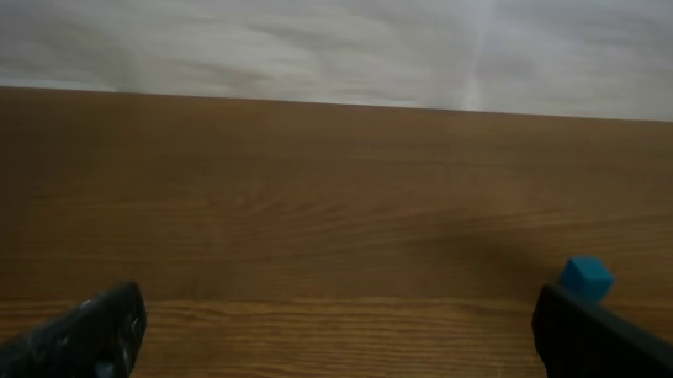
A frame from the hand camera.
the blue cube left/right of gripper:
right
